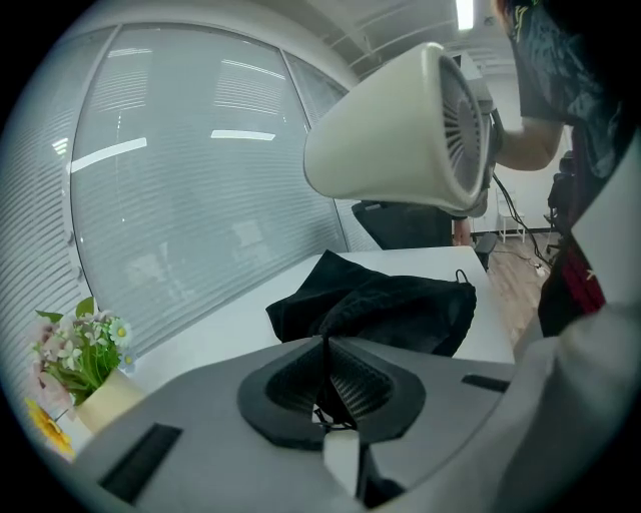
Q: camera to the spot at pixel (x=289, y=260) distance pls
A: approx. 64.7cm
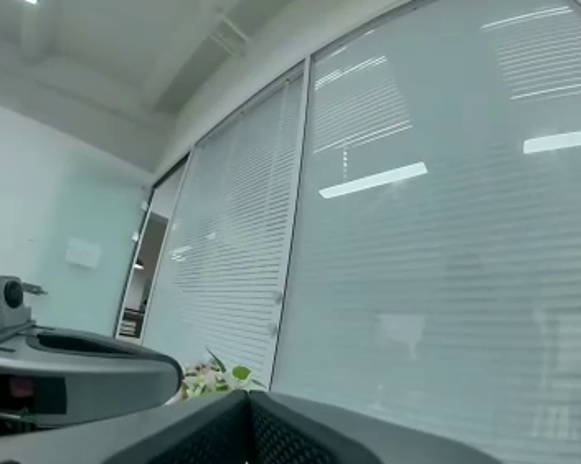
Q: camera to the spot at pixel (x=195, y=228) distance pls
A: approx. 131.3cm
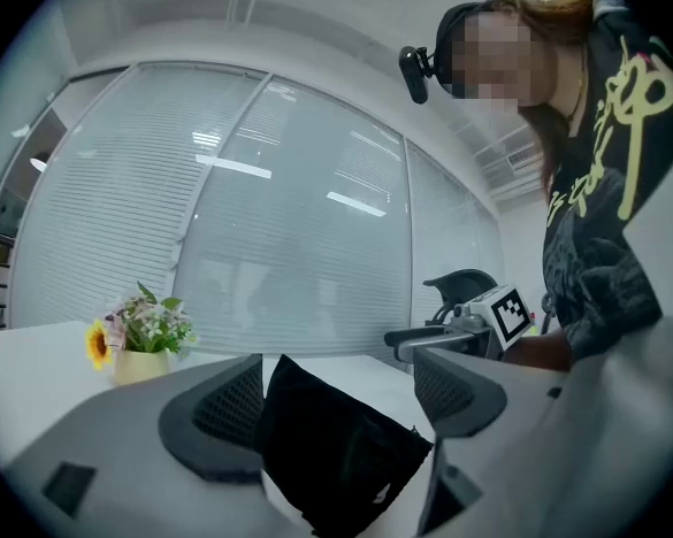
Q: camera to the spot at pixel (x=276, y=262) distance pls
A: approx. 65.0cm
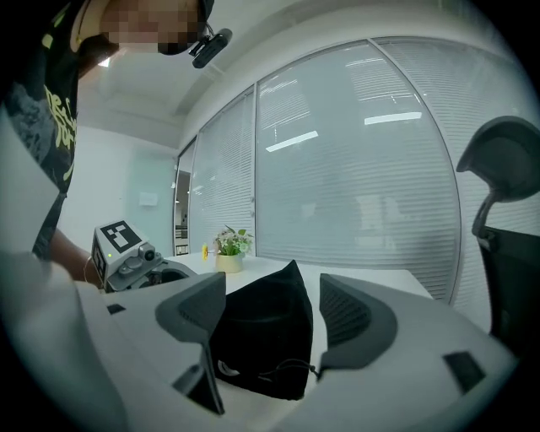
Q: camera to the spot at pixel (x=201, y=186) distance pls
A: approx. 130.4cm
